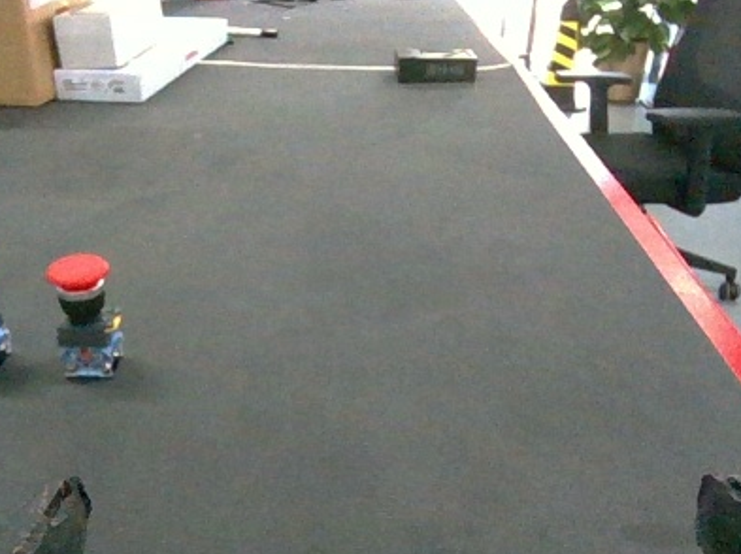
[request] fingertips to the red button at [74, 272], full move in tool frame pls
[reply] 6.7 inches left, 5.1 inches down, 13.9 inches forward
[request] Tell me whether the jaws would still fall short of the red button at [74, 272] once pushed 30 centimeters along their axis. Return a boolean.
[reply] true
